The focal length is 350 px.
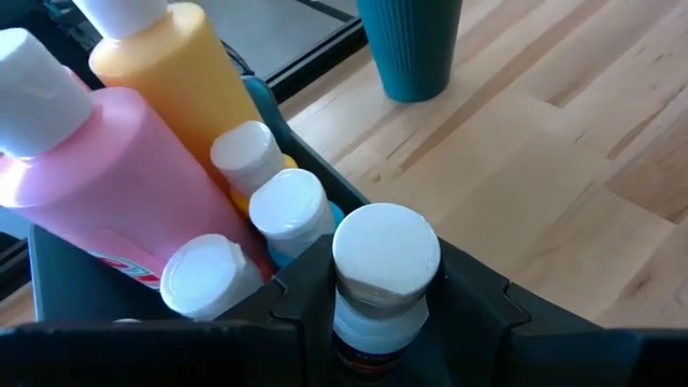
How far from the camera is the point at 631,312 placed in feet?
0.541

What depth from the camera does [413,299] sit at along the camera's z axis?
0.270ft

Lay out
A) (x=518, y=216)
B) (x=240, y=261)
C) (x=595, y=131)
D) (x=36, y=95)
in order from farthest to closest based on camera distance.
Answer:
(x=595, y=131) → (x=518, y=216) → (x=240, y=261) → (x=36, y=95)

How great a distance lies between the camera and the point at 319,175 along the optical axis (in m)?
0.196

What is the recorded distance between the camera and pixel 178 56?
0.127 meters

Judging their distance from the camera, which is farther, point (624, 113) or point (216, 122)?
point (624, 113)

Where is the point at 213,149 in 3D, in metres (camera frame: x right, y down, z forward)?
(-0.054, -0.019, 0.141)

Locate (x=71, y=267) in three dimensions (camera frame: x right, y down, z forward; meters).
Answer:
(-0.138, 0.036, 0.172)

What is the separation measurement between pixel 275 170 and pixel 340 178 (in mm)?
47

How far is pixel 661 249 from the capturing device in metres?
0.178

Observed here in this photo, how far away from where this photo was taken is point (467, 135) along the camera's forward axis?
9.82 inches

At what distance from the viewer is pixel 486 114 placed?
25.7 cm

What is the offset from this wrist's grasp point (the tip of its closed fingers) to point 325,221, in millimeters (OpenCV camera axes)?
(-17, -10, 12)

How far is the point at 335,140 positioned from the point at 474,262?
20.5 centimetres

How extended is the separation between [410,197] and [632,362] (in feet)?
0.643

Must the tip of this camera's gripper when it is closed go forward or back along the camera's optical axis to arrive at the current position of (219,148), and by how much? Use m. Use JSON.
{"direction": "forward", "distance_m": 0.031}

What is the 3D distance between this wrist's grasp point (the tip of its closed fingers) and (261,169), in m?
0.059

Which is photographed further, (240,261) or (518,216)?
(518,216)

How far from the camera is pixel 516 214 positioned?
0.207m

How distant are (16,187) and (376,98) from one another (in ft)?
0.805

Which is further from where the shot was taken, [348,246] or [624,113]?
[624,113]

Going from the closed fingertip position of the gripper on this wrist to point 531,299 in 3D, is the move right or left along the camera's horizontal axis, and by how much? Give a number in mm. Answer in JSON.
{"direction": "right", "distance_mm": 25}

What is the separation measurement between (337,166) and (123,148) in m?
0.172

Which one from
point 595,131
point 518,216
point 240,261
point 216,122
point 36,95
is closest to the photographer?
point 36,95

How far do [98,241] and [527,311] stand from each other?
0.383 ft

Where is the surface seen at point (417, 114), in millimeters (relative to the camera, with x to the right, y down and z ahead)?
(56, -64, 272)

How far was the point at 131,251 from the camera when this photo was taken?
0.372ft
